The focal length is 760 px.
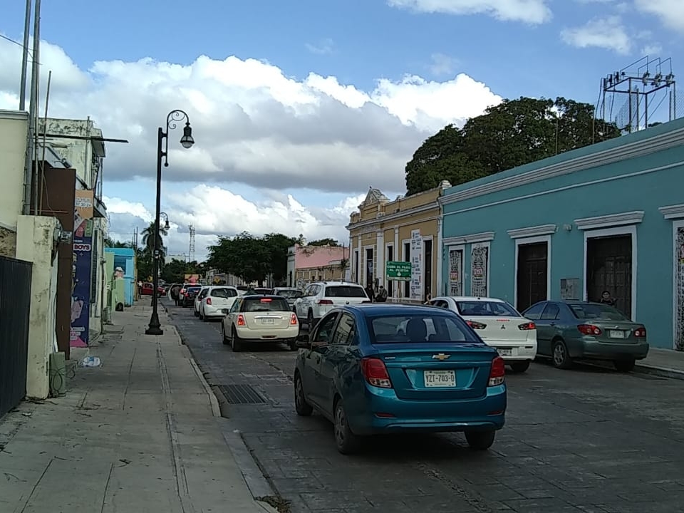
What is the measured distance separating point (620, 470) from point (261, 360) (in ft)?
38.2

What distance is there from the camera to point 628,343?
16.0 m

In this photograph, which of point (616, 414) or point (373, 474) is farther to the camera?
point (616, 414)

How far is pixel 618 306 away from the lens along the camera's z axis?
23085mm

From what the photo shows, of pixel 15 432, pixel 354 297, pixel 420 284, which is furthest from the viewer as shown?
pixel 420 284

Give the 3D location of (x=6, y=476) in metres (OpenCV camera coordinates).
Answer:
(-2.84, 1.86, 6.34)

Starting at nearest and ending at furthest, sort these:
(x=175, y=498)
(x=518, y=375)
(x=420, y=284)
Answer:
(x=175, y=498)
(x=518, y=375)
(x=420, y=284)

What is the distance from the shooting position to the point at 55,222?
10.3 metres

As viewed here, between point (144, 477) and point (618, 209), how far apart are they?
1928 cm

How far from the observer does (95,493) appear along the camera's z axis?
6.12 m

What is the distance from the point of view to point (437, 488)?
6667 mm

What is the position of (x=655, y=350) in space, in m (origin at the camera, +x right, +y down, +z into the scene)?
(8.40, 2.51, 20.41)

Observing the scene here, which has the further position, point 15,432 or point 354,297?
point 354,297

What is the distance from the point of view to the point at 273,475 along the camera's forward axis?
23.6 ft

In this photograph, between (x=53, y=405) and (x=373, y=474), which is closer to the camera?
(x=373, y=474)

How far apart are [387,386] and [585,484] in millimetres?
1980

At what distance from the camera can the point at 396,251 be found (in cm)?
4101

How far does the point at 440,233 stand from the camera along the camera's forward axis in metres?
35.8

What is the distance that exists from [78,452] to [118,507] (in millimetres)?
1911

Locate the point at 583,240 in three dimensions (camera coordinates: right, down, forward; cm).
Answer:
(783, -52, 2462)

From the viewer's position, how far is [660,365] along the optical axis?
16680mm

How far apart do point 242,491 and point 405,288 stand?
33.5 meters

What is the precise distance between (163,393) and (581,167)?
57.2 ft
